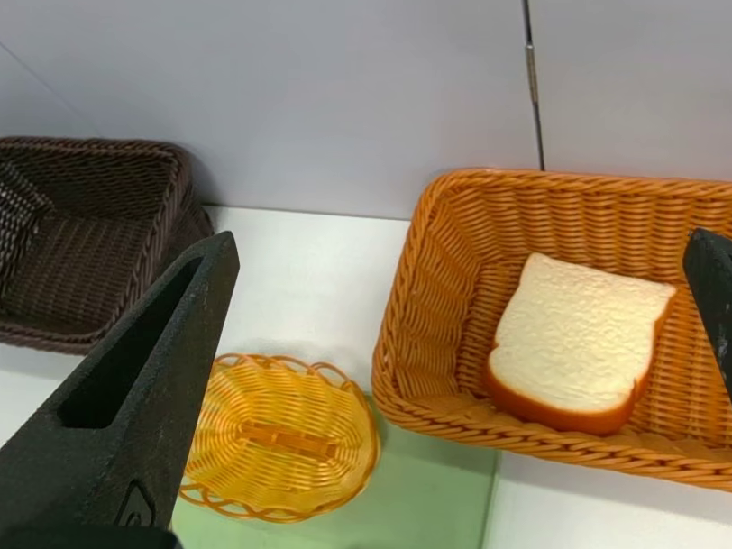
Q: Can you see whether the spot at pixel (x=709, y=36) or the spot at pixel (x=477, y=189) is farther from the camera?
A: spot at pixel (x=477, y=189)
Q: What's the range from the camera to the spot at pixel (x=123, y=362), in mm? Leave out the unit.
A: 88
Q: Report the depth value at the spot at pixel (x=619, y=510). Use mm. Leave out the unit.
A: 384
Q: What's the camera depth reading for the spot at pixel (x=205, y=169), in mm? Leave out the unit.
A: 566
Q: Give the depth of the spot at pixel (x=150, y=91) relative to the camera. Use mm. Leave out the unit.
A: 473
Q: What's the camera's distance to the spot at pixel (x=275, y=122), in mm? Leave out the unit.
A: 462
Q: If I drew a straight line from the spot at pixel (x=709, y=36) to the spot at pixel (x=150, y=91), how long would it be, in mm? Leave out the unit.
A: 392
